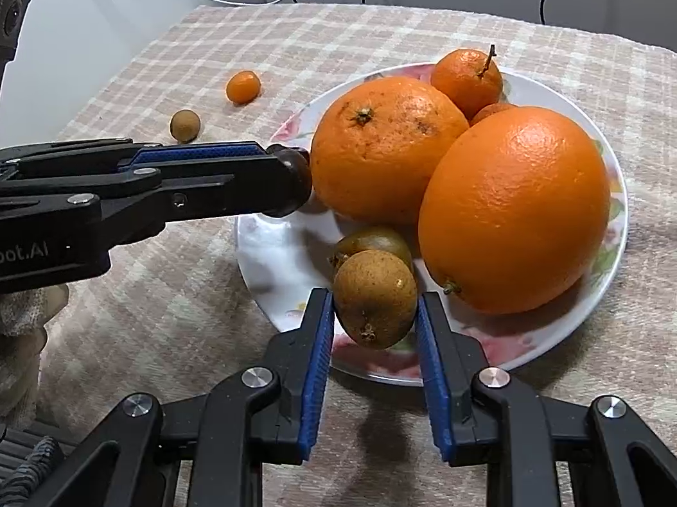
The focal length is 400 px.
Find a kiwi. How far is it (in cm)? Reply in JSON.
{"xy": [372, 288], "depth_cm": 11.1}
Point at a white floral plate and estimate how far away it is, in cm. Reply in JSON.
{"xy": [283, 256], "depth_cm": 17.4}
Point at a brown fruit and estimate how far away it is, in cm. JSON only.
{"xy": [183, 126], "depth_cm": 27.8}
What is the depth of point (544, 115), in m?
0.123
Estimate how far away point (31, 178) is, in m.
0.112
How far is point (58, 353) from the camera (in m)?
0.187
